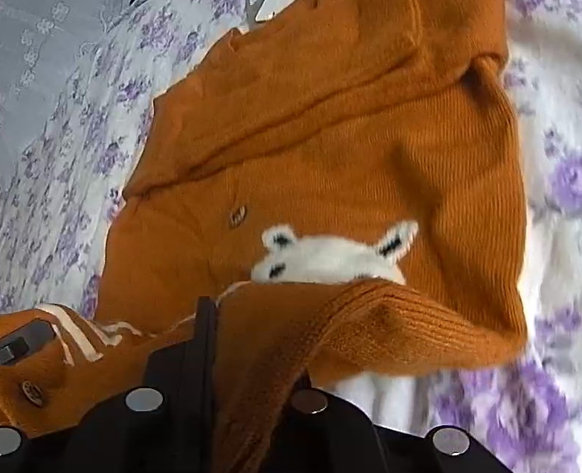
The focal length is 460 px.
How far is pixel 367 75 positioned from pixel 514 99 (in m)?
0.07

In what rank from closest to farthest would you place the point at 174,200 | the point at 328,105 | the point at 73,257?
the point at 328,105, the point at 174,200, the point at 73,257

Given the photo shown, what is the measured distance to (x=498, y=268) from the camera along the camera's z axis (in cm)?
13.7

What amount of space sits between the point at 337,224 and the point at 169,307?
12.8 cm

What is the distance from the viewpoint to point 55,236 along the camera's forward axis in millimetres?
501

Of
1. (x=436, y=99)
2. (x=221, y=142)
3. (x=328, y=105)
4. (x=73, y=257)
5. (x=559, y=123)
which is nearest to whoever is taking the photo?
(x=559, y=123)

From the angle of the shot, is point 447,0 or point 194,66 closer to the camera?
point 447,0

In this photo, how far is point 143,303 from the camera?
0.29 m

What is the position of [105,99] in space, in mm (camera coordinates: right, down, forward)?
(-250, -187, 568)

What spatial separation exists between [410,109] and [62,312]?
220 mm

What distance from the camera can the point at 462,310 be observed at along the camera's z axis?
0.475 ft

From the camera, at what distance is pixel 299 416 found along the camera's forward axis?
0.277ft

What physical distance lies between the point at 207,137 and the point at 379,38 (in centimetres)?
13.7

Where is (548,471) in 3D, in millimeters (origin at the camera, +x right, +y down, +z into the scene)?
(79, 71, 108)

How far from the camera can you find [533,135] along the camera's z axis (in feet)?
0.51

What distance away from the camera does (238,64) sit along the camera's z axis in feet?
1.06

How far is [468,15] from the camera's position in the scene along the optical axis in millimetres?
174

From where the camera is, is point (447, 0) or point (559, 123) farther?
point (447, 0)

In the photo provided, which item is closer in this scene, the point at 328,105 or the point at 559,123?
the point at 559,123

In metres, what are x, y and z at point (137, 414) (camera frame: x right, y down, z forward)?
(-0.027, 0.034, 0.077)

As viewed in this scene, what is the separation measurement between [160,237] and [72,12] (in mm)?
708

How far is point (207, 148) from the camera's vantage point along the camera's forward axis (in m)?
0.29

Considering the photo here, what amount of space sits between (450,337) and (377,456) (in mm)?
61
